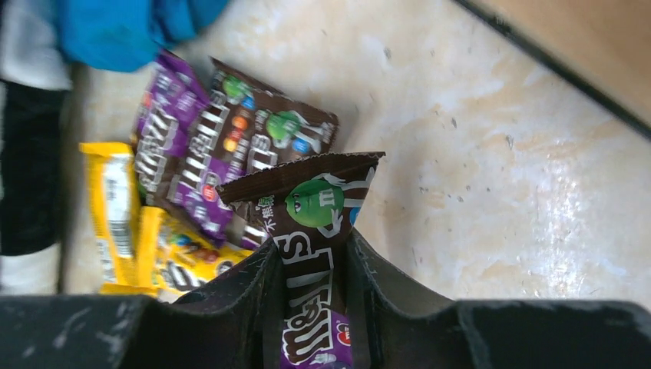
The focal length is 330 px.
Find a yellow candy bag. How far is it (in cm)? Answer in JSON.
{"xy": [109, 155], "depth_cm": 25.9}
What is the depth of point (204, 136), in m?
0.227
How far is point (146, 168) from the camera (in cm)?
24.9
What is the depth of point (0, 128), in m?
0.246
